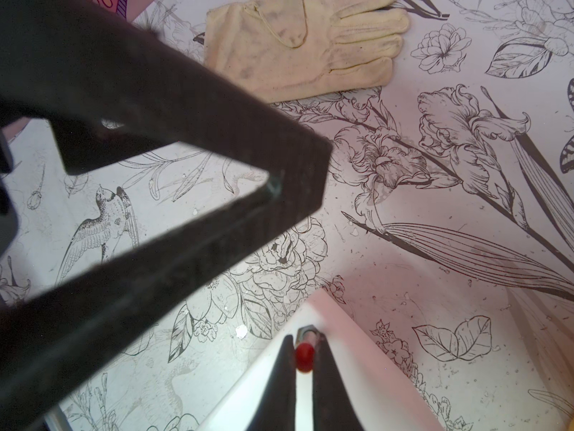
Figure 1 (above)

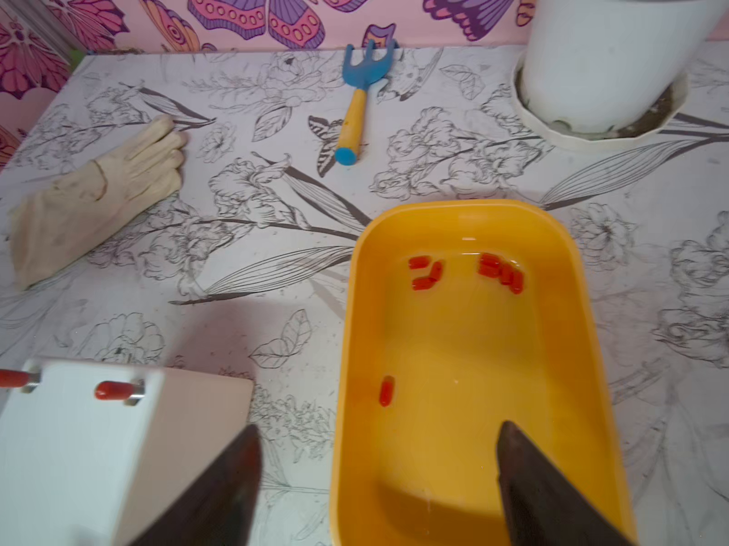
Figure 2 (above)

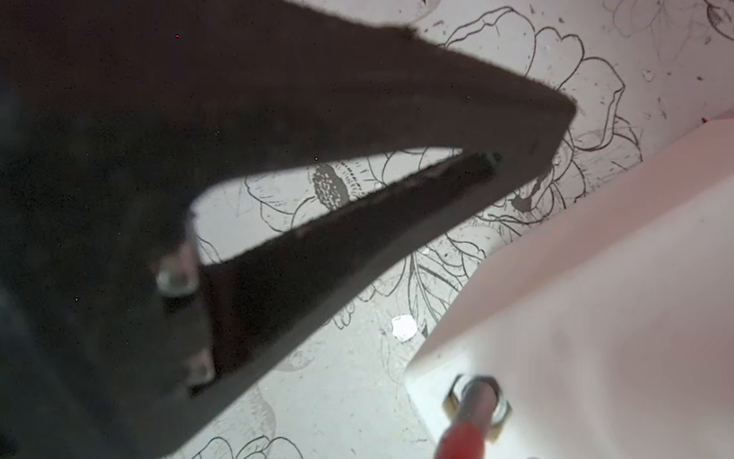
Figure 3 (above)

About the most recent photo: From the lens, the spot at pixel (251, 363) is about 8.1 centimeters away.
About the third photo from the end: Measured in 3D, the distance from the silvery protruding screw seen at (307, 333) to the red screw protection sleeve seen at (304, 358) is 3.3 centimeters.
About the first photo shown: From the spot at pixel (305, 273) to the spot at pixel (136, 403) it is 20.1 centimeters.
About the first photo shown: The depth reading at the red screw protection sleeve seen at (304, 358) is 9.4 centimeters.
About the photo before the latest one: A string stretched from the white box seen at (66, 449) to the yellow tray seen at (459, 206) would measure 29.2 centimeters.
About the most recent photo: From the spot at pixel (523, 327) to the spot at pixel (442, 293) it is 12.1 centimeters.
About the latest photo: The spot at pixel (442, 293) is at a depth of 23.4 centimeters.
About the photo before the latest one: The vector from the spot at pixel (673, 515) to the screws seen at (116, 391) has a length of 35.8 centimeters.
